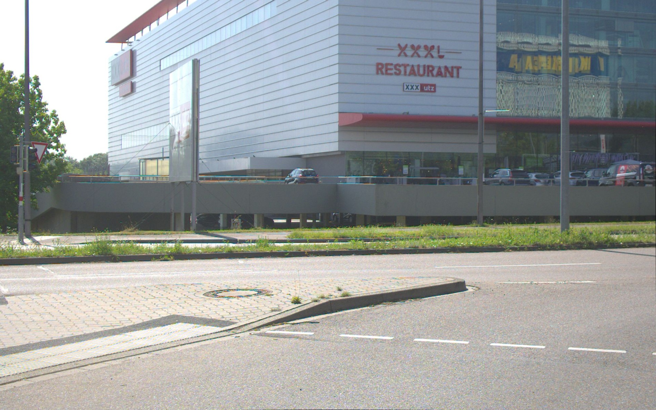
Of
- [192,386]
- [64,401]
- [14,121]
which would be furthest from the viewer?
[14,121]

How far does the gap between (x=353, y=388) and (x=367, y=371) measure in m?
0.68

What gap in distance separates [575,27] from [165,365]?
17.6 m

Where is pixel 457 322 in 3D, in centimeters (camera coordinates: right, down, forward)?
(133, 123, 1184)

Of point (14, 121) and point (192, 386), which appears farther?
point (14, 121)

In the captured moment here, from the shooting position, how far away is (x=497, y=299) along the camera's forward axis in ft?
44.8

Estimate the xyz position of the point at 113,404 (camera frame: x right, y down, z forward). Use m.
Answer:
(-1.40, 1.33, 7.71)

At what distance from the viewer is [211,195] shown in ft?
163

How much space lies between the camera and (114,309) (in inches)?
485

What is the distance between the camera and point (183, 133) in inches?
1759

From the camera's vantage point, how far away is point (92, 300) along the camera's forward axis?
1295 cm

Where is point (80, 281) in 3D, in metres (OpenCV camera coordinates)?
(-3.35, 1.10, 16.02)

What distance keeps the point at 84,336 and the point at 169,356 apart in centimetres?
132

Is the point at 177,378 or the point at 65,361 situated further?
the point at 65,361

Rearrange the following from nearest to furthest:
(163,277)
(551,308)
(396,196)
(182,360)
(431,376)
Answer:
(431,376)
(182,360)
(551,308)
(163,277)
(396,196)

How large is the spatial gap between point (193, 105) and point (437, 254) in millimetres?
21974

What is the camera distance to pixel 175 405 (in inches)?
302

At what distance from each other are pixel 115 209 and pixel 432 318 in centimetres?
4739

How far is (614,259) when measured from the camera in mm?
20797

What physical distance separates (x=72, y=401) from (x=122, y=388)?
57 centimetres

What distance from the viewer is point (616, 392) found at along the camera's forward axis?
27.7 feet

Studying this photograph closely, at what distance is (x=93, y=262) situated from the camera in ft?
67.5

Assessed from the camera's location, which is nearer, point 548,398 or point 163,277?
point 548,398
